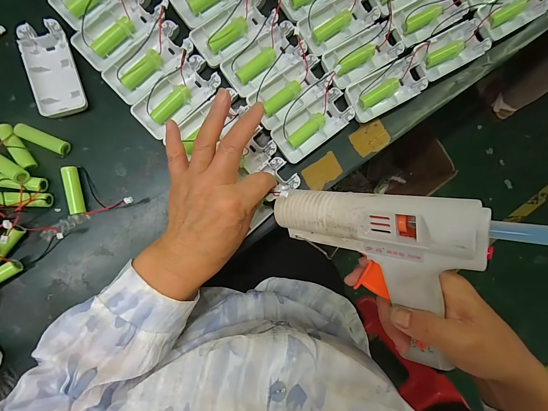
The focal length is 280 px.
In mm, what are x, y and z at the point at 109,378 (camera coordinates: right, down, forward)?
(-135, 141, 227)

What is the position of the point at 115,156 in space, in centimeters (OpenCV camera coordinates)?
(-17.4, -5.3, 30.5)

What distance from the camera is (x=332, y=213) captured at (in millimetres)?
234

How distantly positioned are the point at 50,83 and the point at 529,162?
4.700 ft

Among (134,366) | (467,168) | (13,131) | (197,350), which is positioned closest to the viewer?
(197,350)

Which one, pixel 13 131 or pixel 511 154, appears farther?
pixel 511 154

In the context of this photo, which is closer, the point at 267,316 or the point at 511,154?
the point at 267,316

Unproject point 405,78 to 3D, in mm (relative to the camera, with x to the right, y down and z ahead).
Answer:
(154, -150, 328)

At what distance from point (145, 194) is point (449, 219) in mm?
287

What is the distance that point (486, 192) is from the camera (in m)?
1.092

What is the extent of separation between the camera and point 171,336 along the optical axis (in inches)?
10.16

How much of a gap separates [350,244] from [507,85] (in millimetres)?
1120

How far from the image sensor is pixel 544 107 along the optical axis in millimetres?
1024

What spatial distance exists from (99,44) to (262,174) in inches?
8.85

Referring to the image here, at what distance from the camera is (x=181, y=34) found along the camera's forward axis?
11.96 inches

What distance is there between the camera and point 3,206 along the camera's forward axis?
0.270 metres

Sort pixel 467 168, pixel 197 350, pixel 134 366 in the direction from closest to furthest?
pixel 197 350 → pixel 134 366 → pixel 467 168

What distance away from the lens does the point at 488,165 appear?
3.562 ft

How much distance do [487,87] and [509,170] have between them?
1.067ft

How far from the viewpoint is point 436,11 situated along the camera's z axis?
1.055ft

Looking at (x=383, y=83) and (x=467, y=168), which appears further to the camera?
(x=467, y=168)

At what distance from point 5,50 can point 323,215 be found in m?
0.369

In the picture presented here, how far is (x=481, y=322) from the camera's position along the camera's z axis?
219 millimetres
